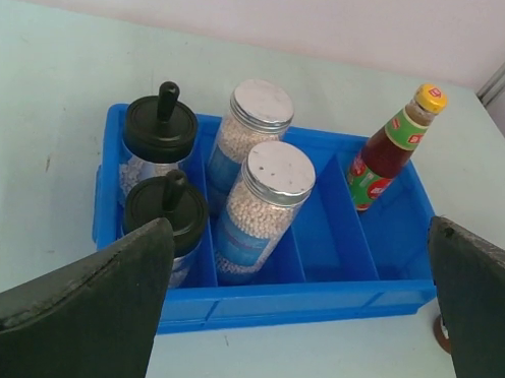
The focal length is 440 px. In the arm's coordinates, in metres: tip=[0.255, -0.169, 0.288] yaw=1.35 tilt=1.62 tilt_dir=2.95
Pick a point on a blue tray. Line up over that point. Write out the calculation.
Blue tray: at (345, 271)
Going straight down, the gripper lands: below the picture
Offset right in the picture ≈ 0.167 m
Offset up in the picture ≈ 0.165 m
Picture right, in the arm's axes = (cos(yaw), sin(yaw)) = (cos(1.35), sin(1.35)) = (0.219, 0.976)
Picture up, in the arm's axes = (-sin(yaw), cos(yaw)) = (-0.976, 0.219)
Move = offset right × picture right + offset up × picture up = 0.167 × (0.219, 0.976) + 0.165 × (-0.976, 0.219) = (-0.124, 0.199) m
New position = tip + move = (0.255, -0.169) + (-0.124, 0.199) = (0.131, 0.030) m
Distance to move = √((-0.124)² + 0.199²) = 0.234 m
Lined up before the move (within 0.02 m)? 0.234 ≥ 0.02, so no
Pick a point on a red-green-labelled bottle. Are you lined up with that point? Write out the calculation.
Red-green-labelled bottle: at (379, 163)
Going straight down, the gripper lands: below the picture
Offset right in the picture ≈ 0.168 m
Offset up in the picture ≈ 0.253 m
Picture right, in the arm's axes = (cos(yaw), sin(yaw)) = (cos(1.35), sin(1.35)) = (0.219, 0.976)
Picture up, in the arm's axes = (-sin(yaw), cos(yaw)) = (-0.976, 0.219)
Move = offset right × picture right + offset up × picture up = 0.168 × (0.219, 0.976) + 0.253 × (-0.976, 0.219) = (-0.210, 0.219) m
New position = tip + move = (0.255, -0.169) + (-0.210, 0.219) = (0.045, 0.050) m
Distance to move = √((-0.210)² + 0.219²) = 0.303 m
Lined up (within 0.02 m)? 0.303 ≥ 0.02, so no
